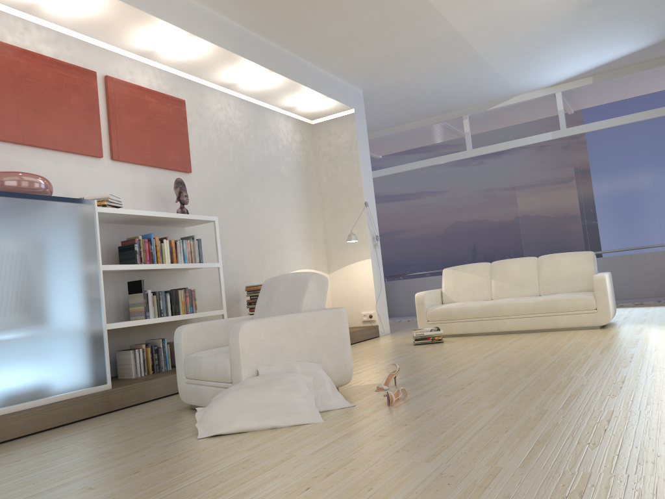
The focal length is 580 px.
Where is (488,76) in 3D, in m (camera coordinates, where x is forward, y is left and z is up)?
(8.50, -2.30, 2.54)

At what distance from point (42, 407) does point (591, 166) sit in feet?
27.2

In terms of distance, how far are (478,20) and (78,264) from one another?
507 centimetres

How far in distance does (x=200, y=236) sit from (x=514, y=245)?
11.0 metres

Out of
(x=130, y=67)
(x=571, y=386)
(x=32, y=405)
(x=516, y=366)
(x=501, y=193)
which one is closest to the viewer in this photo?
(x=571, y=386)

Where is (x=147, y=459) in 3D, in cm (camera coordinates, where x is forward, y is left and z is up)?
(272, 87, -99)

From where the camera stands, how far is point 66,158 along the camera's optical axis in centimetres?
489

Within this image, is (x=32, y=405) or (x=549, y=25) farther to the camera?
(x=549, y=25)

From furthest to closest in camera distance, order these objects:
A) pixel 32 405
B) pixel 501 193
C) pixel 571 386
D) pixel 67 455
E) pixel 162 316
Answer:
1. pixel 501 193
2. pixel 162 316
3. pixel 32 405
4. pixel 571 386
5. pixel 67 455

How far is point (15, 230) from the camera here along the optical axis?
373cm

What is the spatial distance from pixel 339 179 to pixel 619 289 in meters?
4.61

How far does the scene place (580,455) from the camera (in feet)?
6.95

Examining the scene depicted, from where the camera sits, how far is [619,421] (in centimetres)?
251

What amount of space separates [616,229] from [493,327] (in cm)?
356

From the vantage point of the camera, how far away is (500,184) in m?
15.3

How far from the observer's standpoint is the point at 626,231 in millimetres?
8751

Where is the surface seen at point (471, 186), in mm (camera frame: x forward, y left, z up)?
(15201, -3677, 1654)

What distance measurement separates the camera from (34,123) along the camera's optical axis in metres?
4.64

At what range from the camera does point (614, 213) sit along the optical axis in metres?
8.84

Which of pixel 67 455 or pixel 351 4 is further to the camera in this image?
pixel 351 4

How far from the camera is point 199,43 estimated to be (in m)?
5.62

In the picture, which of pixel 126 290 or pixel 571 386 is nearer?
pixel 571 386

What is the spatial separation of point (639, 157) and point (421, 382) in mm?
6559
